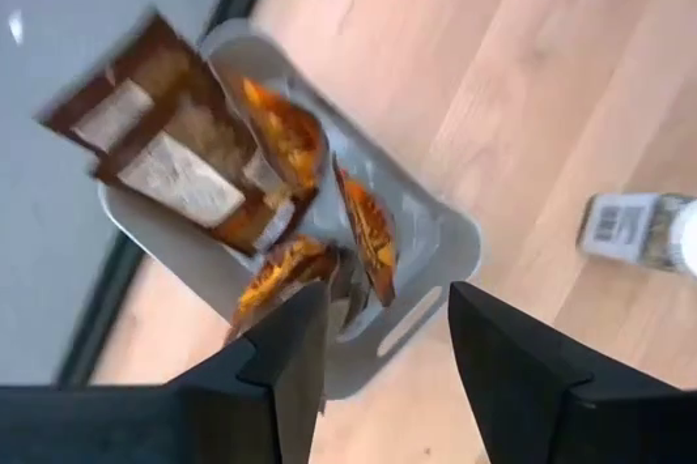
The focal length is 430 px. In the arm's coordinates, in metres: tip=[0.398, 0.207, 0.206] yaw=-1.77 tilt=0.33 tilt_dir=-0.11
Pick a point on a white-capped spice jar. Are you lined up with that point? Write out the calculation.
White-capped spice jar: pixel (672, 233)
Where the gripper would land: (375, 265)
Offset right in the image ≈ 0.151 m
Offset up in the image ≈ 0.016 m
Image right, in the arm's axes = (cos(yaw), sin(yaw)) = (cos(-1.77), sin(-1.77)) = (-0.198, -0.980)
Image up, in the arm's axes = (-sin(yaw), cos(yaw)) = (0.980, -0.198)
Move = offset right × image right + offset up × image up = 0.151 × (-0.198, -0.980) + 0.016 × (0.980, -0.198) = (-0.014, -0.151) m
Target = tip + move = (0.398, 0.207) + (-0.014, -0.151) = (0.384, 0.056) m
Distance to move = √((-0.014)² + (-0.151)²) = 0.152 m
Lined up (within 0.02 m)? 0.152 ≥ 0.02, so no
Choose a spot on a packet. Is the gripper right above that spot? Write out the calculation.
Packet: pixel (369, 221)
Where the gripper would land: (375, 265)
Offset right in the image ≈ -0.002 m
Offset up in the image ≈ 0.022 m
Image right, in the arm's axes = (cos(yaw), sin(yaw)) = (cos(-1.77), sin(-1.77)) = (-0.198, -0.980)
Image up, in the arm's axes = (-sin(yaw), cos(yaw)) = (0.980, -0.198)
Move = offset right × image right + offset up × image up = -0.002 × (-0.198, -0.980) + 0.022 × (0.980, -0.198) = (0.022, -0.002) m
Target = tip + move = (0.398, 0.207) + (0.022, -0.002) = (0.420, 0.205) m
Distance to move = √(0.022² + (-0.002)²) = 0.022 m
Lined up (within 0.02 m)? 0.022 ≥ 0.02, so no
